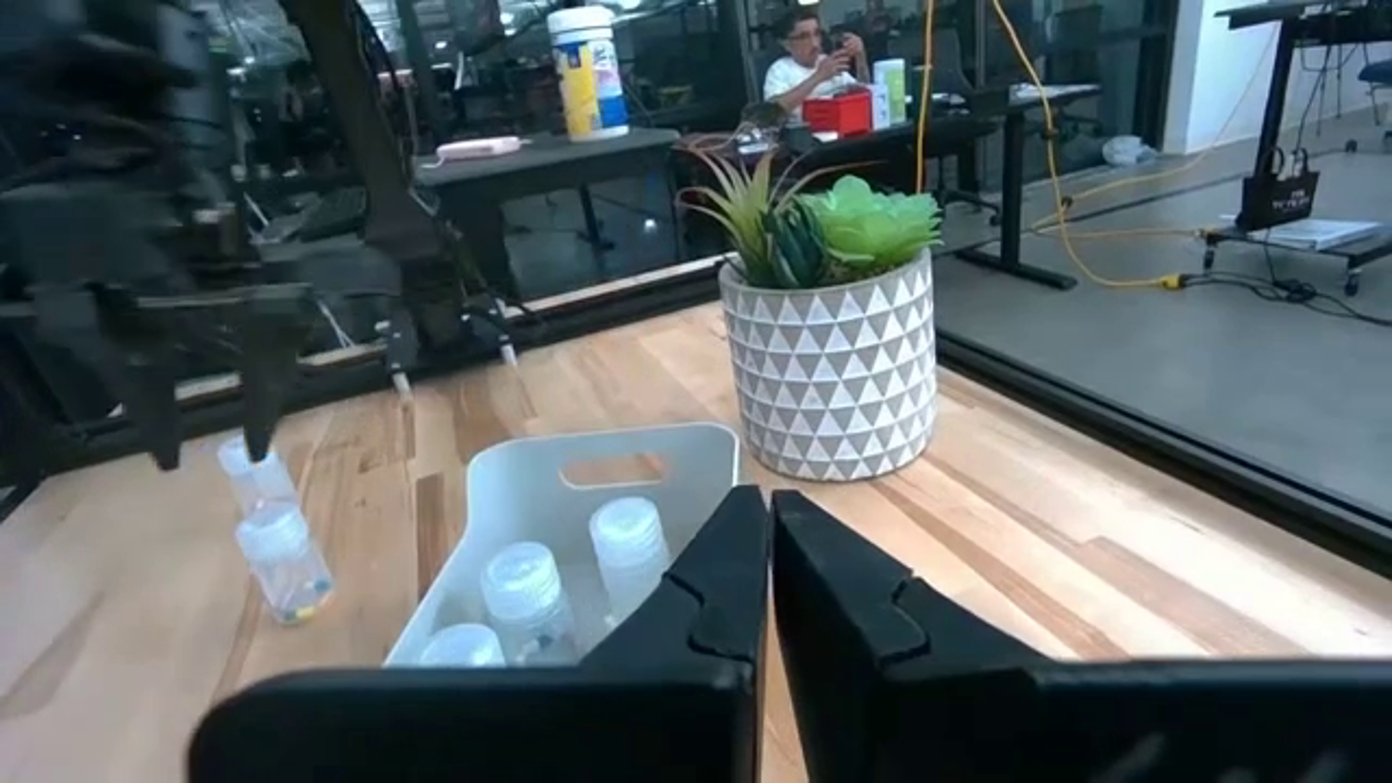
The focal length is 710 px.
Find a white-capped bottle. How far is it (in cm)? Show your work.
Position in the image: (625, 523)
Edges: (599, 566), (667, 551)
Span in pixels = sqrt((667 - 599)**2 + (566 - 551)**2) = 70 px
True span ~ 3.1 cm
Depth = focal length * true span / span in pixels = 710 * 3.1 / 70 = 31.4 cm
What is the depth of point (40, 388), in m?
0.624
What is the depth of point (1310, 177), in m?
2.803
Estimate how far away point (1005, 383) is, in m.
0.514
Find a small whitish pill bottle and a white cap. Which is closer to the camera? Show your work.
Small whitish pill bottle: at (277, 544), depth ~ 37.6 cm
White cap: at (518, 583), depth ~ 29.9 cm
Compare the depths: 29.9 < 37.6
Closer to the camera: white cap
